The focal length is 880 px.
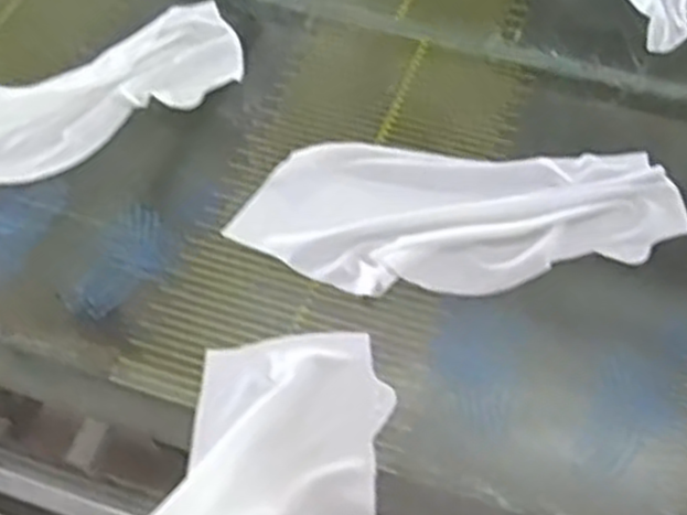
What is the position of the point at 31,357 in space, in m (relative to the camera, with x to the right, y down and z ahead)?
(-0.293, 0.095, 0.858)

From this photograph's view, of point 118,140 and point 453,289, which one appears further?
point 118,140

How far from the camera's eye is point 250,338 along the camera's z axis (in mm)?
843

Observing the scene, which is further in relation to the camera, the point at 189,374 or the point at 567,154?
the point at 567,154

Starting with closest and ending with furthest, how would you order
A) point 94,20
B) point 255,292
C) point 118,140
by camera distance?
point 255,292, point 118,140, point 94,20

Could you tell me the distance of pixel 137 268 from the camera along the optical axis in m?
0.889

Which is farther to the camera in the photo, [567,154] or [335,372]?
[567,154]

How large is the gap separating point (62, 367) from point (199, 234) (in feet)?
0.594

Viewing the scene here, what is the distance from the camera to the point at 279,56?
3.378 feet

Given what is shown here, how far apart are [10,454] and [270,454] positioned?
0.229 metres

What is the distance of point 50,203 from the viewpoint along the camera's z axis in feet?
3.075

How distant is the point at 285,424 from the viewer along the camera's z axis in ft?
2.532

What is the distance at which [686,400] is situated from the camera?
2.577 feet

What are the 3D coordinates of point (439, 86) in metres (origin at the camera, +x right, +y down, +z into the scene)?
(0.108, -0.191, 0.976)

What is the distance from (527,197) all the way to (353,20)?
0.320m

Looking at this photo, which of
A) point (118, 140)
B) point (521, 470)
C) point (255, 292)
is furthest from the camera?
point (118, 140)

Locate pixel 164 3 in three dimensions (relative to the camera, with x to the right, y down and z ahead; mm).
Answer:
(-216, -310, 1093)

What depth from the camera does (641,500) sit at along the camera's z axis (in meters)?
0.743

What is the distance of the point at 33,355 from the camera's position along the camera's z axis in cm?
85.8

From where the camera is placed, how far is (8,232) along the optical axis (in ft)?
3.018

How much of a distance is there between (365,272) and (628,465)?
29.8cm

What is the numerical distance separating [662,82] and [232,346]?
1.850 ft

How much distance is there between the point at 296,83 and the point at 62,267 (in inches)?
12.67
